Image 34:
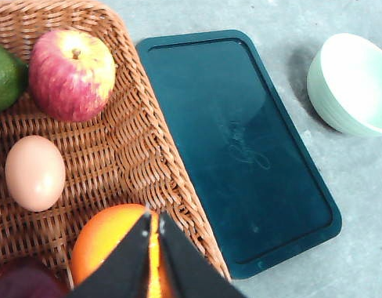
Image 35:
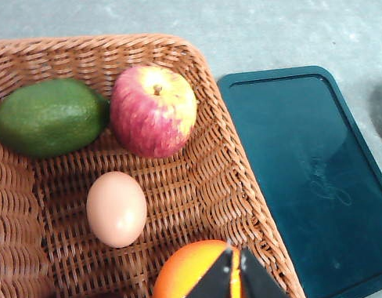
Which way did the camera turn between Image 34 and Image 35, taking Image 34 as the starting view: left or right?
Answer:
left
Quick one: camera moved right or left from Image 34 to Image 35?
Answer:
left
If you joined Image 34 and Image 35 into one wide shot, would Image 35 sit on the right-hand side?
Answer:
no
